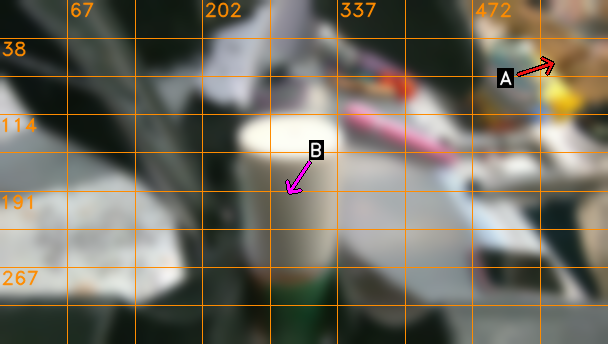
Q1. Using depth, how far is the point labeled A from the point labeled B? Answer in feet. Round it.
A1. About 11ft, straight-line.

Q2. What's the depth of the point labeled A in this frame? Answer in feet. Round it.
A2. Maybe 10ft.

